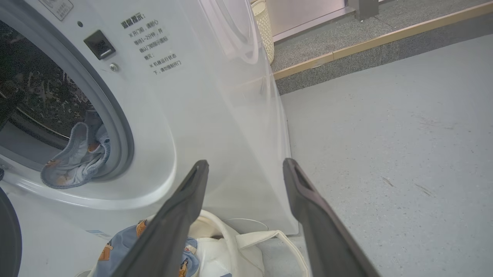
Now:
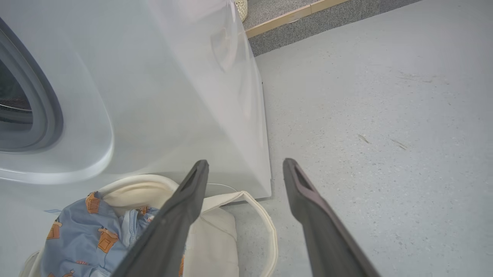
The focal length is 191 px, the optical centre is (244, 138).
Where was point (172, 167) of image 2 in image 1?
[216, 202]
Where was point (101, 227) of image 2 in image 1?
hidden
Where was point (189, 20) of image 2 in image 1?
[246, 90]
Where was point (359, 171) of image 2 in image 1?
[385, 214]
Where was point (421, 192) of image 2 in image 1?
[446, 239]
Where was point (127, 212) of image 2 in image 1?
hidden
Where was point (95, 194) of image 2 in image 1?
[145, 222]
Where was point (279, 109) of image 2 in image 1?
[303, 146]
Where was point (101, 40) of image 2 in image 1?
[191, 113]
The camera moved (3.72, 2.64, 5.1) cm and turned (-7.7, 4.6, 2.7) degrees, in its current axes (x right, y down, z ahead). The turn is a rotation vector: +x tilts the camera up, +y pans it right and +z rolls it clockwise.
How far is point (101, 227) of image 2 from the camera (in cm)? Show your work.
In image 1: hidden, so can't triangulate
Depth ≈ 32.1 cm
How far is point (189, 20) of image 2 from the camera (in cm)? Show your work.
In image 1: (246, 90)
Lens distortion: small
Without the rotation = (246, 90) rotated by (7.7, -4.6, -2.7) degrees = (227, 62)
Disparity in y = 62 - 20 = 42 px
Pixels from centre = 62 - 138 = -76 px
Depth = (focal length · move down - pixels from centre · move ahead) / disparity = (191 · 2.64 - (-76) · 5.1) / 42 = (504.24 - (-387.6)) / 42 = 891.84 / 42 = 21.2 cm
